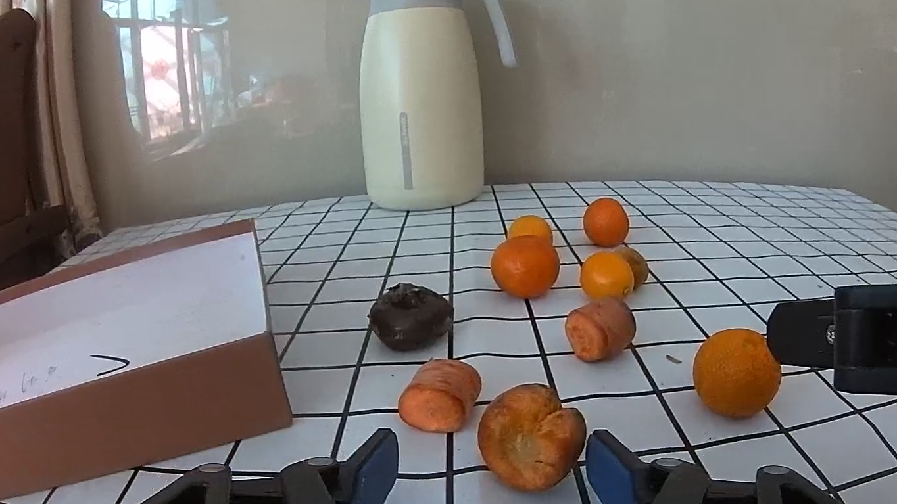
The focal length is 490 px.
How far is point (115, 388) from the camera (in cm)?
14.9
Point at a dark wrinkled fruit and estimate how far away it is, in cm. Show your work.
Location: (410, 316)
Edge pixels: (380, 339), (439, 294)
Span in pixels = sqrt((439 - 380)**2 + (339 - 294)**2) = 74 px
Real span ~ 3.8 cm
Depth = focal length * real span / span in pixels = 490 * 3.8 / 74 = 25.2 cm
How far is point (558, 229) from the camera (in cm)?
42.2
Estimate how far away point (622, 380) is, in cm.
22.1
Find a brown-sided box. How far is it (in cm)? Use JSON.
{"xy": [180, 310], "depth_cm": 30.0}
